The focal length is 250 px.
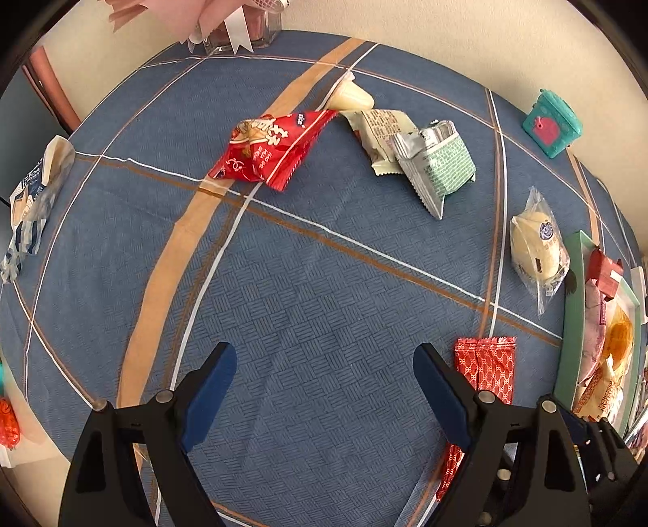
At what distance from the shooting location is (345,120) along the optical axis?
0.638 ft

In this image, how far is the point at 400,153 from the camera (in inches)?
6.05

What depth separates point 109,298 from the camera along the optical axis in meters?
0.141

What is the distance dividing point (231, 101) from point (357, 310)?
0.241 meters

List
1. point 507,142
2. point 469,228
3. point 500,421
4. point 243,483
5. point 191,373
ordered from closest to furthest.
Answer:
point 500,421
point 191,373
point 243,483
point 469,228
point 507,142

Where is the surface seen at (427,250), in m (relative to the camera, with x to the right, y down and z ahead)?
(0.074, -0.019, 0.164)

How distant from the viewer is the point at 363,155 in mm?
183

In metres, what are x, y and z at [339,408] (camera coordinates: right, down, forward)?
(0.010, 0.078, 0.134)

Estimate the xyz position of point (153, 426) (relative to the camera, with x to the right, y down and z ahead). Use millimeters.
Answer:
(-51, 44, 52)

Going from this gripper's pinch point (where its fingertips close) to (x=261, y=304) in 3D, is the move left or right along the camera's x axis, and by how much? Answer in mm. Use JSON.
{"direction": "left", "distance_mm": 37}

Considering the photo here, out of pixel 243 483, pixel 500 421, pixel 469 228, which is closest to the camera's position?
pixel 500 421

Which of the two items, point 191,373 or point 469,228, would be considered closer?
point 191,373

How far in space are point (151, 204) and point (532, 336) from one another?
0.336 metres

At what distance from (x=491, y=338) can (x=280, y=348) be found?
146mm

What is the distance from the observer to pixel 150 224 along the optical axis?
0.159 m

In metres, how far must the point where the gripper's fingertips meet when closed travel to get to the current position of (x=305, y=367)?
0.022

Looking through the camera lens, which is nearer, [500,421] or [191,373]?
[500,421]

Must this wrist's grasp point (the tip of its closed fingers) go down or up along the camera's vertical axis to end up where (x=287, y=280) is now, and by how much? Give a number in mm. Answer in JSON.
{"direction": "up", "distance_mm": 33}

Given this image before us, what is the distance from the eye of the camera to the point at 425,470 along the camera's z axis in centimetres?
12.2

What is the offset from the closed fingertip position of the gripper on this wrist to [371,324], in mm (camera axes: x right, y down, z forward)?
(30, -7, 18)

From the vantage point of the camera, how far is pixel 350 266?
158 millimetres

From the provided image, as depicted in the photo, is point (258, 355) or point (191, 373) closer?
point (191, 373)

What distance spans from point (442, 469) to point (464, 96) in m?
0.411

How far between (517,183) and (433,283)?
169 mm

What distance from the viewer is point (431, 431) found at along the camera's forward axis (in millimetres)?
131

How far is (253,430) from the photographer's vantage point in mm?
127

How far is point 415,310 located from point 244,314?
0.108 meters
